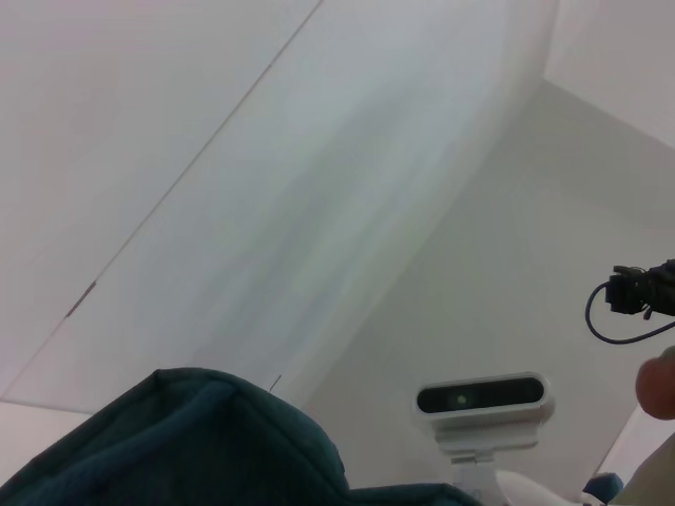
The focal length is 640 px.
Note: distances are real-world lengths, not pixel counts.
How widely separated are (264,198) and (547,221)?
110.5cm

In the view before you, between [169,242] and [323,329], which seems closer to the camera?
[169,242]

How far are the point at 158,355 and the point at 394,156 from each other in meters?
0.549

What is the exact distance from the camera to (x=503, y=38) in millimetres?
1278

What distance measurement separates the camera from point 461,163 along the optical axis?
1558mm

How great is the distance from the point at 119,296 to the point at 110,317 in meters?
0.026

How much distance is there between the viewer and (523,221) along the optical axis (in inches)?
67.12

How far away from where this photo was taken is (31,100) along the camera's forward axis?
0.452 m

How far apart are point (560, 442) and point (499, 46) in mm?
965

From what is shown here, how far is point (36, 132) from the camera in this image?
0.470 m

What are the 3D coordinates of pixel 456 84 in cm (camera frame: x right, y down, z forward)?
(23.2, -31.8, 119.4)

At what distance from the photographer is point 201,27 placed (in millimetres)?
552

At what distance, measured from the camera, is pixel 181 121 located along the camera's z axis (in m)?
0.599

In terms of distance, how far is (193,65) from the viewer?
0.570 meters

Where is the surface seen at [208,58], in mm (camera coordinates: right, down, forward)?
(-110, -178, 580)

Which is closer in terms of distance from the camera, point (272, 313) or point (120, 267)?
point (120, 267)

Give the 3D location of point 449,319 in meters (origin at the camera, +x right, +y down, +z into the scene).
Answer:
(0.305, 0.164, 1.648)

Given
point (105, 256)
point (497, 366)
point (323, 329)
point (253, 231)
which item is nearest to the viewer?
point (105, 256)

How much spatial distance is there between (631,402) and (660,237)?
43.1cm

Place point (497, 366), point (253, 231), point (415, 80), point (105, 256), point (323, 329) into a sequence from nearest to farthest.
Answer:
1. point (105, 256)
2. point (253, 231)
3. point (415, 80)
4. point (323, 329)
5. point (497, 366)

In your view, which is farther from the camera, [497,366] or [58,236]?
[497,366]

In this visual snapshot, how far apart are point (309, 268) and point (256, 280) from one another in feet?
0.553

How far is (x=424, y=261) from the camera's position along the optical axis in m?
1.682
